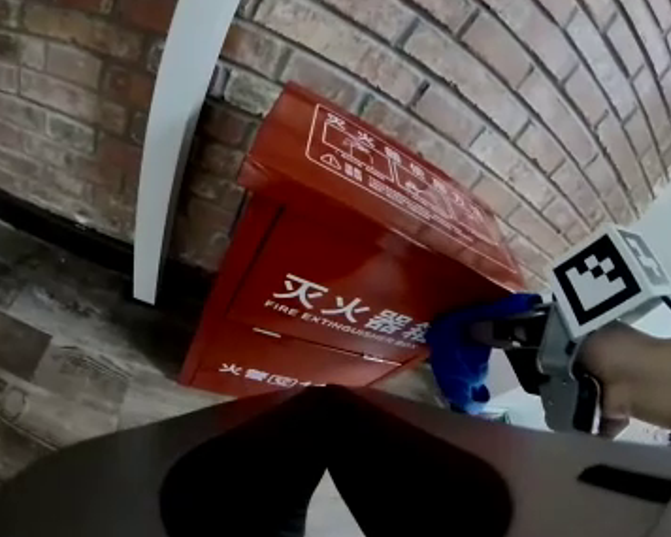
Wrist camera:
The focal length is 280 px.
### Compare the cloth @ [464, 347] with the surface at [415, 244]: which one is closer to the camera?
surface at [415, 244]

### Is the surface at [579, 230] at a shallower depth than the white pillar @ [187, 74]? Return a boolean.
false

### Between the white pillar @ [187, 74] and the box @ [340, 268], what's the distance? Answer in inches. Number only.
10.9

